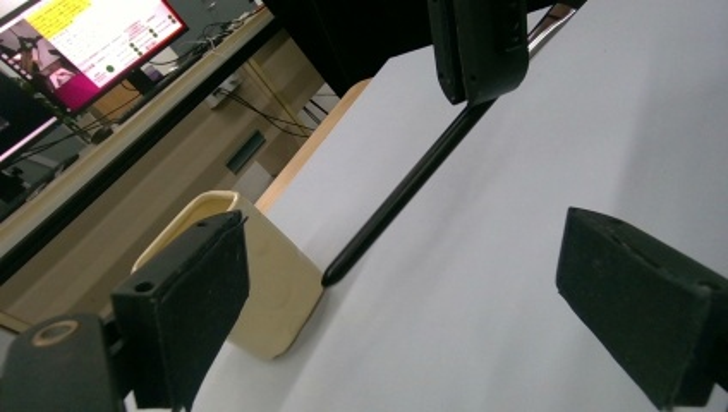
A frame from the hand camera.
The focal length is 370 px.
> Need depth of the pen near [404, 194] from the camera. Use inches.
5.6
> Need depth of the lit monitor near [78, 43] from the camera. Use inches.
55.6
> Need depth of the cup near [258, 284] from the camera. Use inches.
10.1
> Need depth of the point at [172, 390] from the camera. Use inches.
2.6
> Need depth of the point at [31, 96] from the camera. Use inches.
54.0
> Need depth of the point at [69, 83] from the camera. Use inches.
56.0
